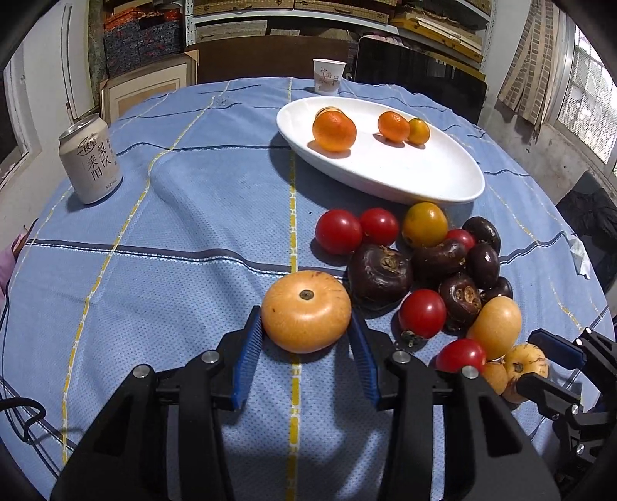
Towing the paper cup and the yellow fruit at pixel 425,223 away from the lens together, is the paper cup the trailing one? no
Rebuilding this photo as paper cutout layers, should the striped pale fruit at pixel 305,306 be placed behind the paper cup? no
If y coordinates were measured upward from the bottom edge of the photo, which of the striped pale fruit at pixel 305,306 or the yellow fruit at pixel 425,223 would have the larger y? the yellow fruit
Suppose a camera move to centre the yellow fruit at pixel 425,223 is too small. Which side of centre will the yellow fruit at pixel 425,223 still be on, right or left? right
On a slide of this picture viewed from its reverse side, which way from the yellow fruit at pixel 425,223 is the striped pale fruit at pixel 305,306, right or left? right
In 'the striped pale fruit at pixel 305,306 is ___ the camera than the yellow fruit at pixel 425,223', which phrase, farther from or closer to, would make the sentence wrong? farther from
